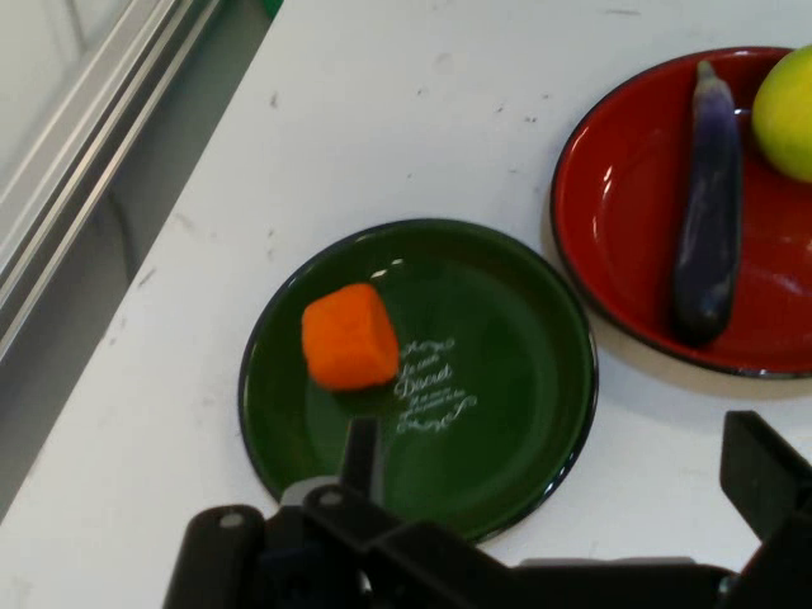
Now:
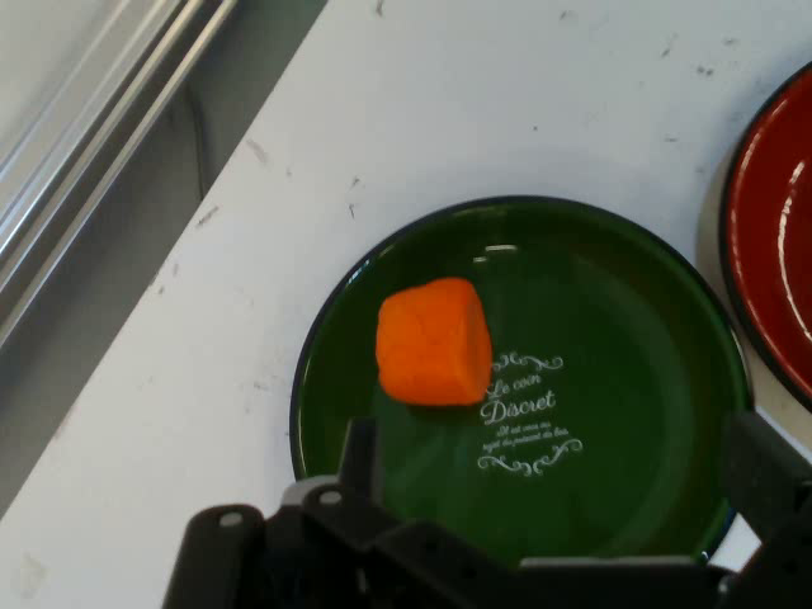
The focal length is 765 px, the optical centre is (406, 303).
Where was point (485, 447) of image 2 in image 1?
[401, 415]
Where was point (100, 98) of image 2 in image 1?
[40, 198]
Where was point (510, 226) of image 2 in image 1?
[399, 245]
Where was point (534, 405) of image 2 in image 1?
[436, 377]
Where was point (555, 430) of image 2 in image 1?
[454, 393]
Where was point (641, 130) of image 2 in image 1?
[489, 166]
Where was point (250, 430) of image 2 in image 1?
[204, 440]
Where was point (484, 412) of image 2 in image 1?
[397, 390]
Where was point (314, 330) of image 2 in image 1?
[250, 344]
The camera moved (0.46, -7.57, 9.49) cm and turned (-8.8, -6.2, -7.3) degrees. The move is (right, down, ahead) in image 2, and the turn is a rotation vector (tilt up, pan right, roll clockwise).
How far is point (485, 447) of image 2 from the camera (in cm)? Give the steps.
In image 1: (401, 415)
Lens distortion: small
Corrected for the turn = (401, 415) rotated by (8.8, 6.2, 7.3) degrees = (477, 301)
Disparity in y = 301 − 447 = -146 px
Pixels from centre = 301 − 303 = -2 px
Depth = (focal length × move down − pixels from centre × move ahead) / disparity = (765 × (-7.57) − (-2) × 9.49) / (-146) = (-5791.05 − (-18.98)) / (-146) = -5772.07 / (-146) = 39.5 cm
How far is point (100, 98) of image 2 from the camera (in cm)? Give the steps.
In image 1: (40, 198)
Lens distortion: small
Corrected for the turn = (40, 198) rotated by (8.8, 6.2, 7.3) degrees = (149, 41)
Disparity in y = 41 − 98 = -57 px
Pixels from centre = 41 − 303 = -262 px
Depth = (focal length × move down − pixels from centre × move ahead) / disparity = (765 × (-7.57) − (-262) × 9.49) / (-57) = (-5791.05 − (-2486.38)) / (-57) = -3304.67 / (-57) = 58.0 cm
